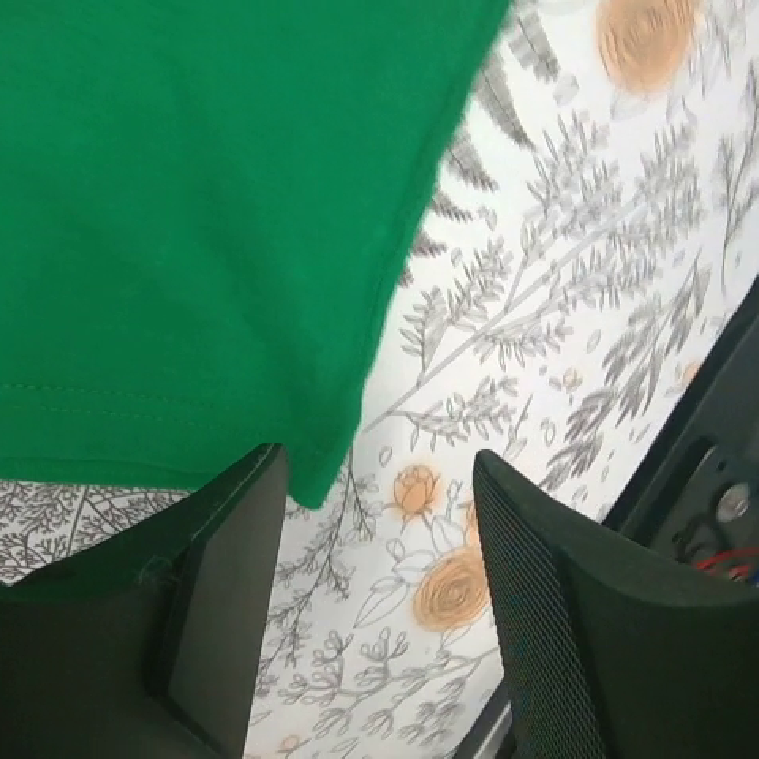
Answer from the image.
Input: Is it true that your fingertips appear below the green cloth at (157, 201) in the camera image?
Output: Yes.
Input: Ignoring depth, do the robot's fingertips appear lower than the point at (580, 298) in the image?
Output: Yes.
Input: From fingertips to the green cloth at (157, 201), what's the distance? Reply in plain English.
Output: The green cloth is 3 inches away.
